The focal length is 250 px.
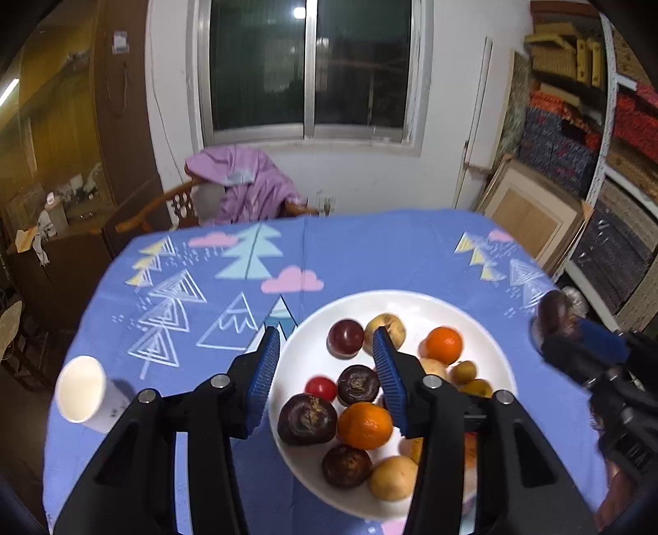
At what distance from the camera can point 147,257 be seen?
39.1 cm

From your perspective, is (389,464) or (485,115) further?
(485,115)

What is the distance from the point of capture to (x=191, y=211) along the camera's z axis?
3.053 ft

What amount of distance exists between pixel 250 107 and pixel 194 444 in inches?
55.06

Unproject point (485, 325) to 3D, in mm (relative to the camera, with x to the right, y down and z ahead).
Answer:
(230, 77, 305)

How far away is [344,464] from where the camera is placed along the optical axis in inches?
6.23

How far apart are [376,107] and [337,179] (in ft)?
1.517

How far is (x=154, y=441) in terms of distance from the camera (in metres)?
0.046

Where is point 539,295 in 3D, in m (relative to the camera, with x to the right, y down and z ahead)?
(0.394, 0.044, 0.340)

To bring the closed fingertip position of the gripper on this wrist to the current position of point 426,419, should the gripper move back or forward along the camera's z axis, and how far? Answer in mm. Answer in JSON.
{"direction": "back", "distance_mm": 68}

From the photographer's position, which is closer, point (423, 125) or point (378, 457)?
point (378, 457)

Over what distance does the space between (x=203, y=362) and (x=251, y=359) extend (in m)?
0.213

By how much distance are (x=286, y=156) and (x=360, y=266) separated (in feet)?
3.192

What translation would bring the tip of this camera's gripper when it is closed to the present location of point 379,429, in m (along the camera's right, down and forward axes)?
(0.042, 0.087, 0.034)

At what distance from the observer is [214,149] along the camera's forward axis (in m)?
0.867

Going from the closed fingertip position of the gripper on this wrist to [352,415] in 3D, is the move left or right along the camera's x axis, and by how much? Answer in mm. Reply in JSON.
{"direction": "right", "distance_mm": 22}

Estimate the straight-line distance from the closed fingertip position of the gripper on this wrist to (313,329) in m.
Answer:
0.141

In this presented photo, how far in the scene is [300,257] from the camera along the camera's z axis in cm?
39.5

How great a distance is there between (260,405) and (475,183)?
162.1 centimetres

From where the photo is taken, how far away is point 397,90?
41.49 inches

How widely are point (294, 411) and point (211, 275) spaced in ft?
0.876

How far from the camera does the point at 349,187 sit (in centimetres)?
127.6

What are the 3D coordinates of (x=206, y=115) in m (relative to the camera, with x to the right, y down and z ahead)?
(-0.617, -0.806, 1.024)

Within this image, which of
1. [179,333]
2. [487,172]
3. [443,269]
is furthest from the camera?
[487,172]

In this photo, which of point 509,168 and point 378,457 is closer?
point 378,457

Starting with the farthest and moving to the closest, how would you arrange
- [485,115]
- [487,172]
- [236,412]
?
[487,172], [485,115], [236,412]

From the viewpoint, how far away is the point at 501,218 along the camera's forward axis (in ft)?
3.668
